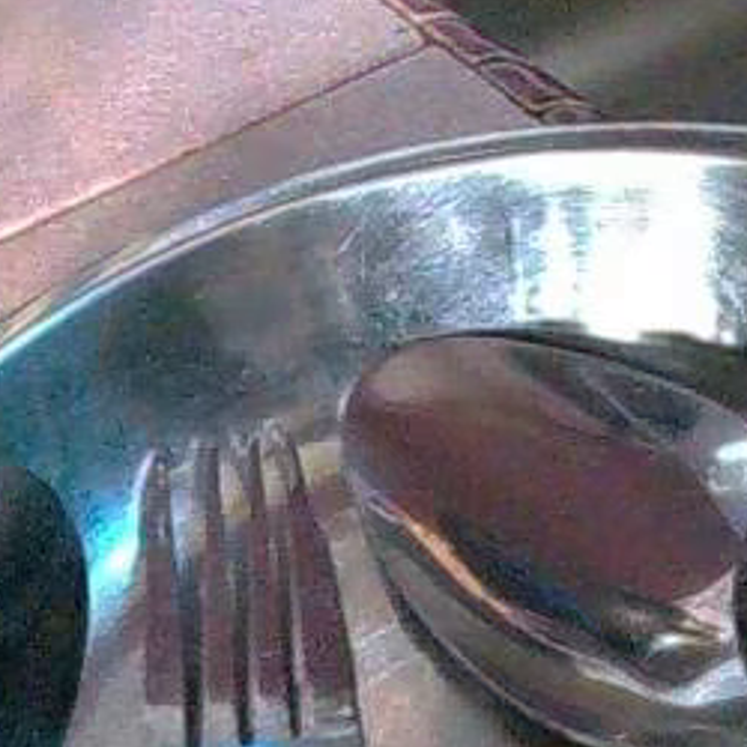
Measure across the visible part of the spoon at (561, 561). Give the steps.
True size ~ 4.1 cm
Edges: (530, 715), (603, 355)
Apparent size = sqrt((603 - 530)**2 + (715 - 355)**2) = 367 px
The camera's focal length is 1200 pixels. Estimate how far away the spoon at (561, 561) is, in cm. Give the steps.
Depth = focal length * true size / apparent size = 1200 * 4.1 / 367 = 13.4 cm
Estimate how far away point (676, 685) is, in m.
0.118
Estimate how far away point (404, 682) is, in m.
0.133
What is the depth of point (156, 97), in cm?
22.9
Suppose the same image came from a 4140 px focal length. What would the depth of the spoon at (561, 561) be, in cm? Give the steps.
Depth = focal length * true size / apparent size = 4140 * 4.1 / 367 = 46.3 cm
